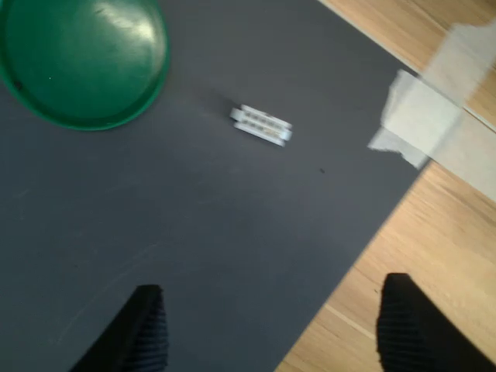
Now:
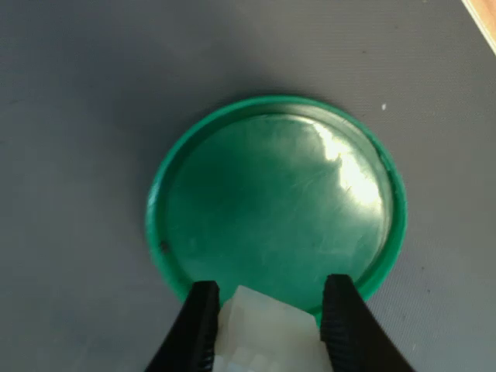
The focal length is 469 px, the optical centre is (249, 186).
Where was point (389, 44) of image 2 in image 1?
out of view
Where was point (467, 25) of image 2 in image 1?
out of view
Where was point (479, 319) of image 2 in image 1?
[248, 85]
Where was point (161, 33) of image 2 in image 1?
out of view
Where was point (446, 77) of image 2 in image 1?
out of view
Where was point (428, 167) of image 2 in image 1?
out of view
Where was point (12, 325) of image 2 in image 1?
out of view
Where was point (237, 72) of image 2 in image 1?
out of view
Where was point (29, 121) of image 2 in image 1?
out of view
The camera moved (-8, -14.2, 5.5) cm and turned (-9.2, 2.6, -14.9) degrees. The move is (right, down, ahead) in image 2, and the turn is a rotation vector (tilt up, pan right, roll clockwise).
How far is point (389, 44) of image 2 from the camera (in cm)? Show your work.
Same point in image 1: out of view, so can't triangulate
Estimated depth ≈ 14.6 cm
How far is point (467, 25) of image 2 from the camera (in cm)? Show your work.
Same point in image 1: out of view, so can't triangulate
Estimated depth ≈ 14.6 cm
